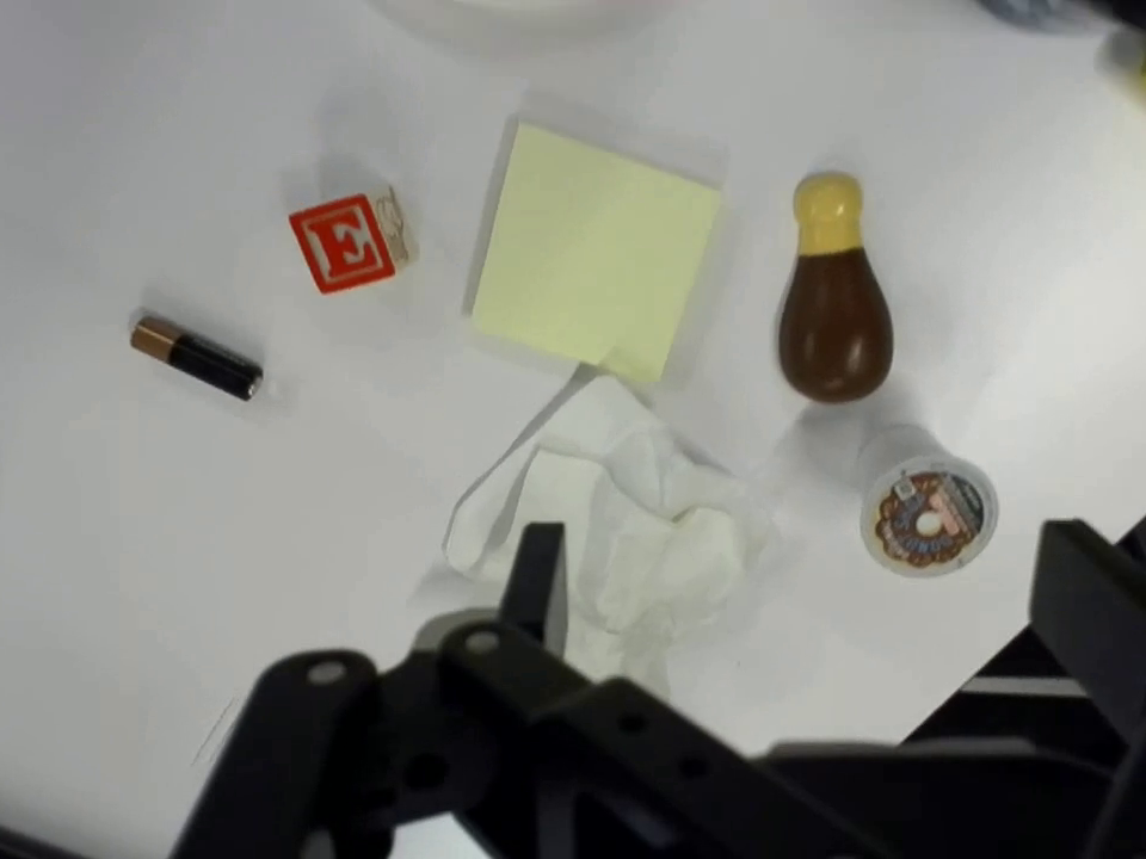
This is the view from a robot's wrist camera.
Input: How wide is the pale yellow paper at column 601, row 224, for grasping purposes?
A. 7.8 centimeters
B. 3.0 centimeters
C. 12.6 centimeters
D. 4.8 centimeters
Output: A. 7.8 centimeters
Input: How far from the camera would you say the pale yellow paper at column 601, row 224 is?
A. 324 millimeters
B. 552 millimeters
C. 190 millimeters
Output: A. 324 millimeters
